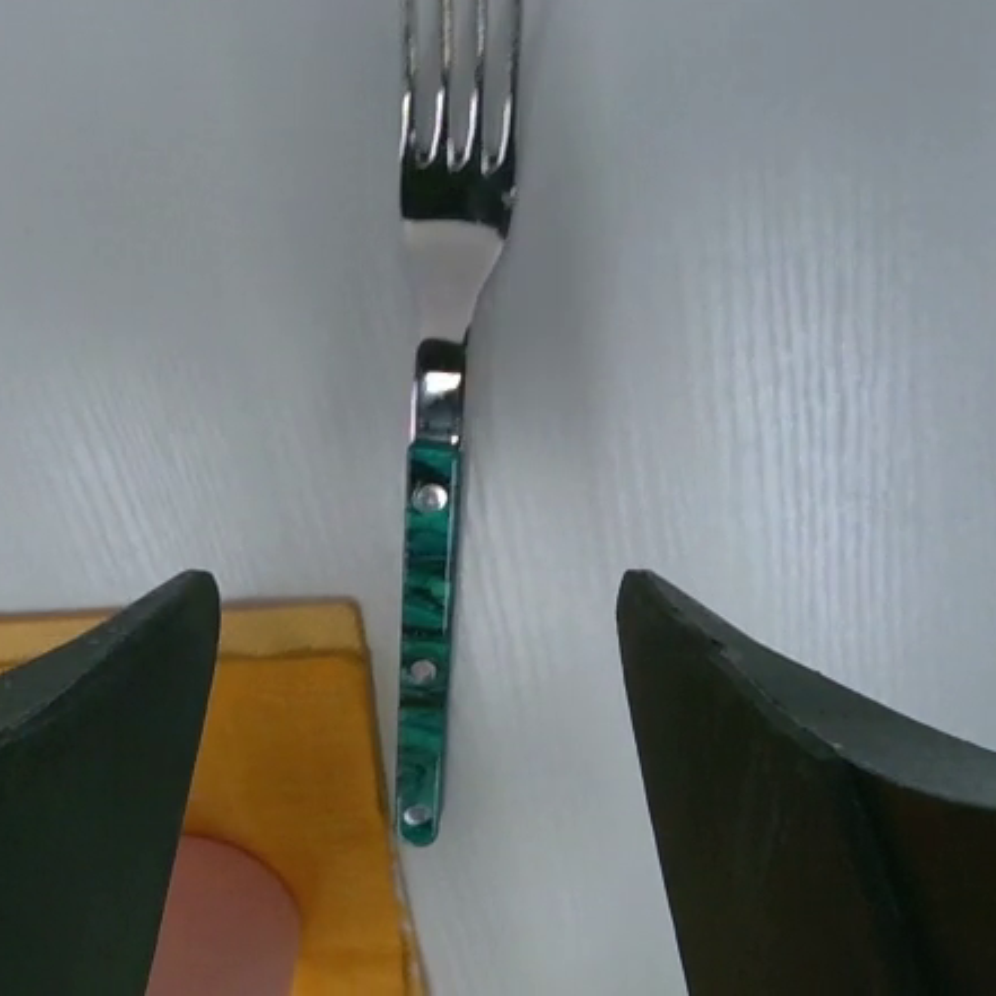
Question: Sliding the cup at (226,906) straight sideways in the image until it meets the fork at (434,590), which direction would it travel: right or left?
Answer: Right

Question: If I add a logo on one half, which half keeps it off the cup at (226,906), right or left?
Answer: Right

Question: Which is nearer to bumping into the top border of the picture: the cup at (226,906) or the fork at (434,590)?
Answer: The fork

